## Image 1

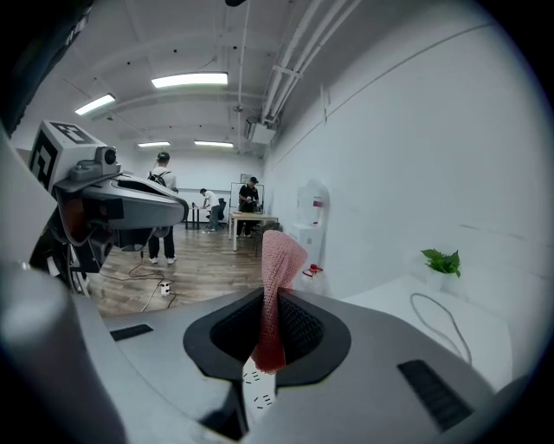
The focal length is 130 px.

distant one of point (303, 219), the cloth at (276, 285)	point (303, 219)
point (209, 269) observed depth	1.87 m
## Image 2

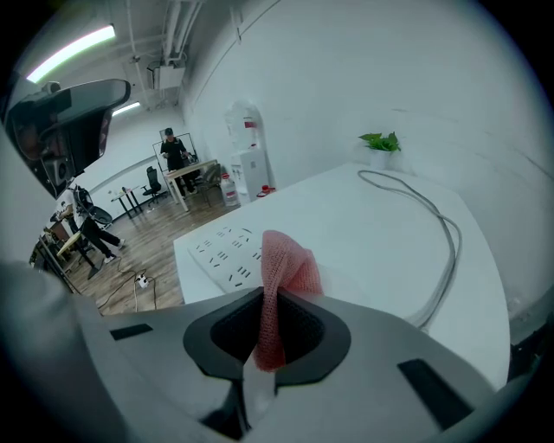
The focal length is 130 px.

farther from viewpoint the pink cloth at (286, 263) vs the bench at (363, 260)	the bench
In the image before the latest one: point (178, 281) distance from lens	1.40 m
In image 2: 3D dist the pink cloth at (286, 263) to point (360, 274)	0.12 m
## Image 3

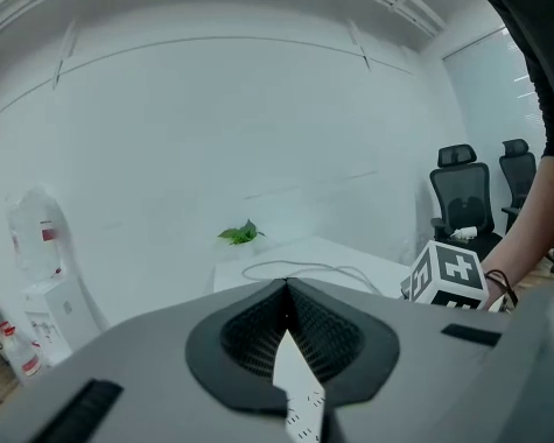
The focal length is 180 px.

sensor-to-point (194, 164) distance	0.85 m
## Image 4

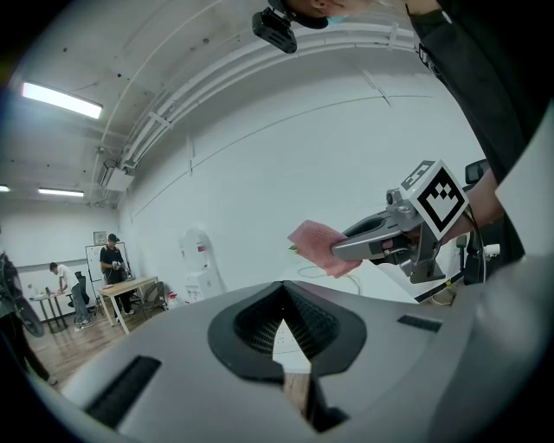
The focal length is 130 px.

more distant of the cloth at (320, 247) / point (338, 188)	point (338, 188)
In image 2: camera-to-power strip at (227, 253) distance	0.17 m
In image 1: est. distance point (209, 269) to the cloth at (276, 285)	2.16 m
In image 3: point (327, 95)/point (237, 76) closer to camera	point (237, 76)
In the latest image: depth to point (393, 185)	0.90 m
